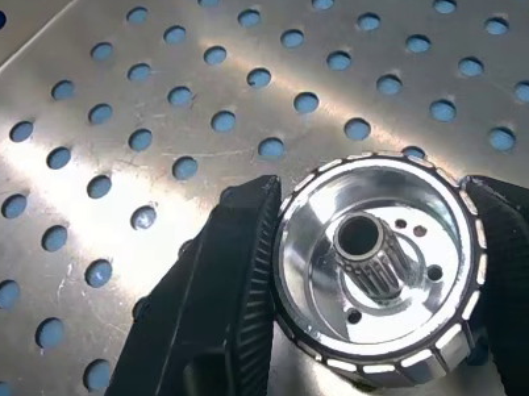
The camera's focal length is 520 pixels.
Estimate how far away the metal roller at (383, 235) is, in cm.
8.9
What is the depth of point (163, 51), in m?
0.155
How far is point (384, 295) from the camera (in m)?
0.091
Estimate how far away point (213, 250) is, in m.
0.076
